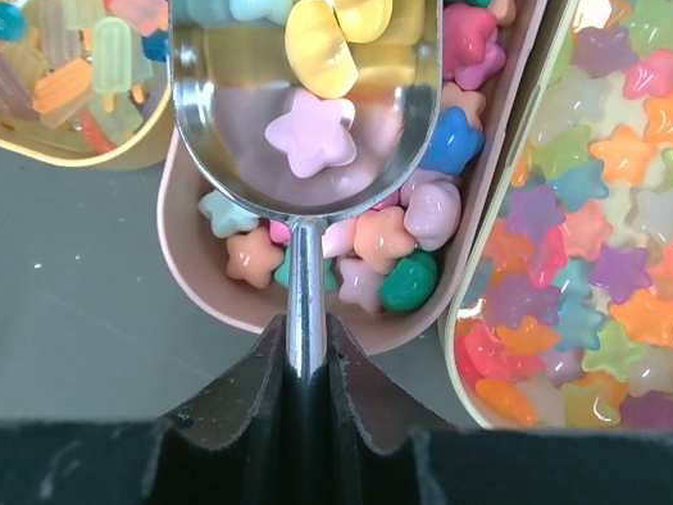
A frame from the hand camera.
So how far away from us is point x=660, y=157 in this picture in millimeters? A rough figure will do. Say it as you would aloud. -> One hundred seventy-five millimetres
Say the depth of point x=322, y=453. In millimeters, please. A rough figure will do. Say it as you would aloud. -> Ninety-six millimetres
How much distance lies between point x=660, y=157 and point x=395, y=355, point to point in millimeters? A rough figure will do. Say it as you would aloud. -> One hundred eighteen millimetres
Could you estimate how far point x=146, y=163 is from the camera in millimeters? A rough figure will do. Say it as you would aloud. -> One hundred eighty-six millimetres
